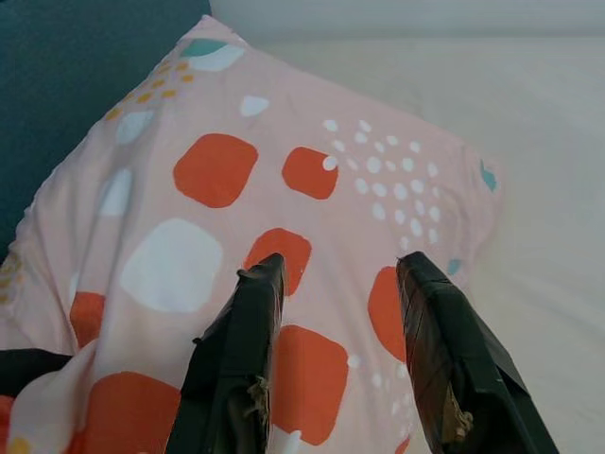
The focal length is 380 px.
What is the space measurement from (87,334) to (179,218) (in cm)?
7.7

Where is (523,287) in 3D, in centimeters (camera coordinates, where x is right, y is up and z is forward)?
(20.6, -6.0, 36.1)

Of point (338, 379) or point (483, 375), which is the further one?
point (338, 379)

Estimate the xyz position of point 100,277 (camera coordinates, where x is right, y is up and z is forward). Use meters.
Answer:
(-0.110, -0.029, 0.206)

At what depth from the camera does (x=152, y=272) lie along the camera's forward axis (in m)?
0.19

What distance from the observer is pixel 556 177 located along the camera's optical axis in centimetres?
44.4

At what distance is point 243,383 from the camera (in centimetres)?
6.3

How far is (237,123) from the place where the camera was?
0.909 feet

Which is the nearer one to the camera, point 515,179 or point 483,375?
point 483,375

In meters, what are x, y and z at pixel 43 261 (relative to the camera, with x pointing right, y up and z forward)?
(-0.155, -0.023, 0.226)

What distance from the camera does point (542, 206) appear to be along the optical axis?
0.42 meters

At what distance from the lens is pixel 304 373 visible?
0.20 metres

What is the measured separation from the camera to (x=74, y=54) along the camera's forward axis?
14.36 inches

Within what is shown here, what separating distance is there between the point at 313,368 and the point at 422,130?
0.24 meters

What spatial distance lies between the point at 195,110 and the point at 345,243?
14.5 centimetres

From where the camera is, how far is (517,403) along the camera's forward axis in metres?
0.06

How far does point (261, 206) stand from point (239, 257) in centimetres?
3.9

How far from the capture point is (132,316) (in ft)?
0.59

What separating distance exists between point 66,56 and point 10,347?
0.28m

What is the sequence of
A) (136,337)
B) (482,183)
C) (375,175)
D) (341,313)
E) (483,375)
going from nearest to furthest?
1. (483,375)
2. (136,337)
3. (341,313)
4. (375,175)
5. (482,183)

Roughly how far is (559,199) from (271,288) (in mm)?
447

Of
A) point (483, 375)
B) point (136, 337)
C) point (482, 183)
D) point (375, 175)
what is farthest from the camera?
point (482, 183)

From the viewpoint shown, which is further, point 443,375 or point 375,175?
point 375,175
